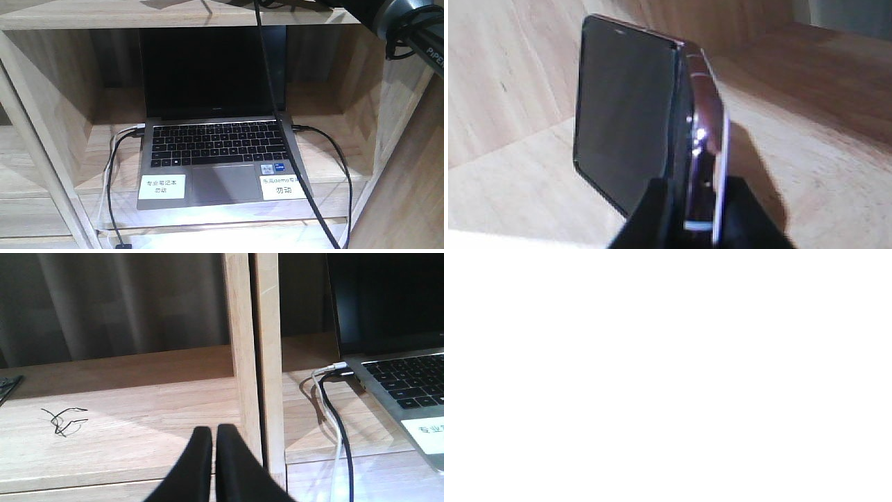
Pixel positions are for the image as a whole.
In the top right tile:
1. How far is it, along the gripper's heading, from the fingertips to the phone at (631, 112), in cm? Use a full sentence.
The forward distance from the fingertips along the approach axis to the phone at (631, 112) is 9 cm.
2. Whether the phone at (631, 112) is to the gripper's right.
no
